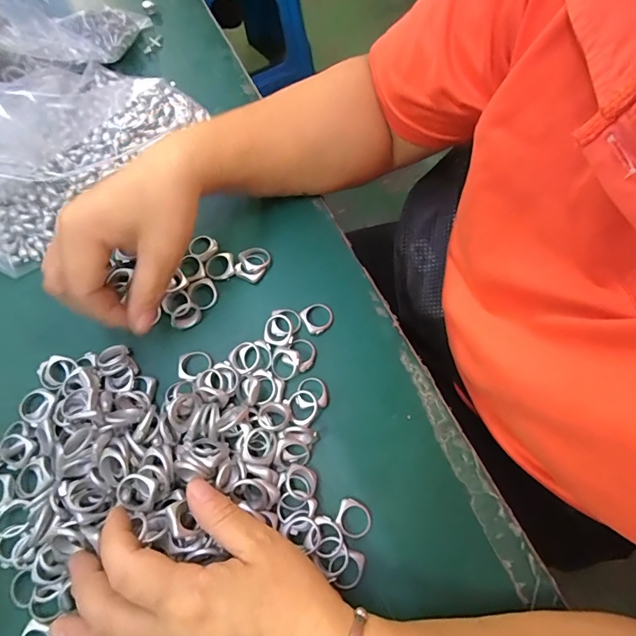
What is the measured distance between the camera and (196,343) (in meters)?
0.298

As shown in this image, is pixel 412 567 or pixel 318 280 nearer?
pixel 412 567

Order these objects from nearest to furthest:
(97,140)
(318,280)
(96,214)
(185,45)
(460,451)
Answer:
(96,214) < (460,451) < (318,280) < (97,140) < (185,45)

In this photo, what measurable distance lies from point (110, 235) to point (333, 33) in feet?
4.627

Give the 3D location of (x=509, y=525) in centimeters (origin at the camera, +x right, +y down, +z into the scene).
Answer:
(11.6, 12.6, 25.1)

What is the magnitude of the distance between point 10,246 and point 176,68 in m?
0.220

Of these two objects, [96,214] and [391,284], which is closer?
[96,214]

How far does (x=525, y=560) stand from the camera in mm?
243

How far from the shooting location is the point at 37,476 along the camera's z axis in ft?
0.877

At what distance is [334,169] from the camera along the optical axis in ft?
1.034

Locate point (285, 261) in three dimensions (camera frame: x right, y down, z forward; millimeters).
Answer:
(-25, -44, 320)

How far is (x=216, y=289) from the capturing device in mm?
312

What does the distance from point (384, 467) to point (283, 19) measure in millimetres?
1061

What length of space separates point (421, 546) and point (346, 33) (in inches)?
59.29

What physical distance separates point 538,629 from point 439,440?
0.103 metres

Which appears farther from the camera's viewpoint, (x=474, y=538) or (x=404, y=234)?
(x=404, y=234)

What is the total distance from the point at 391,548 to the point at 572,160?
0.769ft

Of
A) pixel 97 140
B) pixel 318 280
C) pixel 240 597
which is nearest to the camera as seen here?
pixel 240 597

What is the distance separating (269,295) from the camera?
1.012 ft

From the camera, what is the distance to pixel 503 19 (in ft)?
0.679

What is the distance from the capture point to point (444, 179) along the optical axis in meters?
0.387

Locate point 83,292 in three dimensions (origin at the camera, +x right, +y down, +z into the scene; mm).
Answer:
(-137, -15, 240)

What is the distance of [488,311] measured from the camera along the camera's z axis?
26.0 cm
